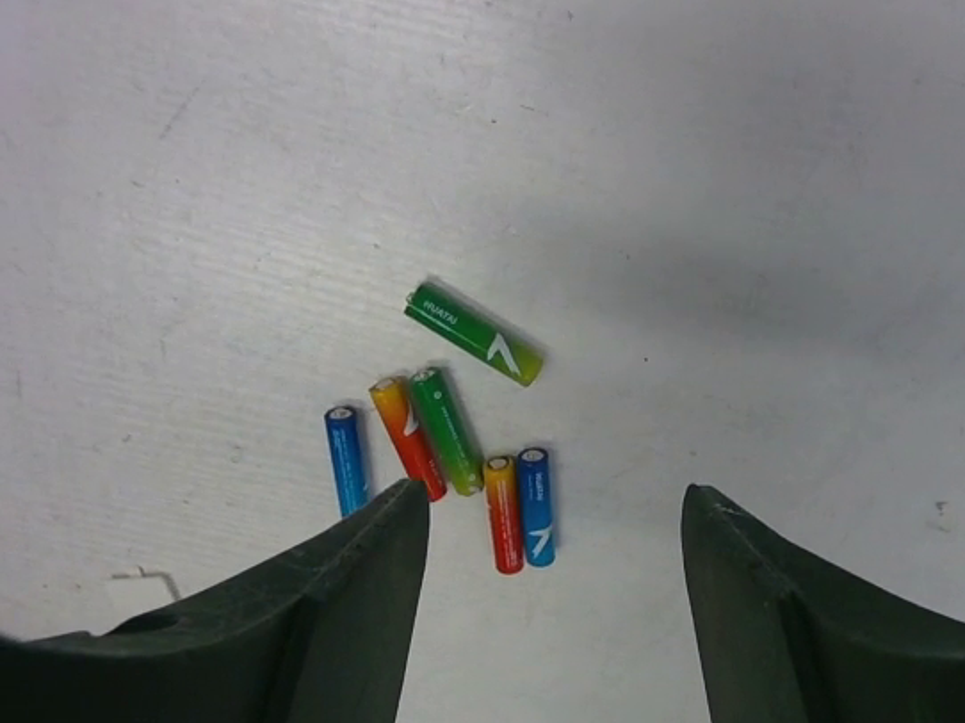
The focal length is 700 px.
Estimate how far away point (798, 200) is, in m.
0.19
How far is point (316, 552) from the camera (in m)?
0.10
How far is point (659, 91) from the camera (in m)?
0.18
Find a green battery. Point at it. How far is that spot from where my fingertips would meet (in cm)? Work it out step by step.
Where the fingertips would meet: pixel (552, 495), depth ≈ 14.9 cm
Green battery: pixel (433, 307), depth ≈ 20.1 cm
Forward = object depth − fingertip depth = 20.1 − 14.9 = 5.2 cm
Right of the fingertips ≈ -3.5 cm
Down from the fingertips ≈ -4.7 cm
Distance = √(forward² + right² + down²) = √(5.2² + (-3.5)² + (-4.7)²) = 7.8 cm
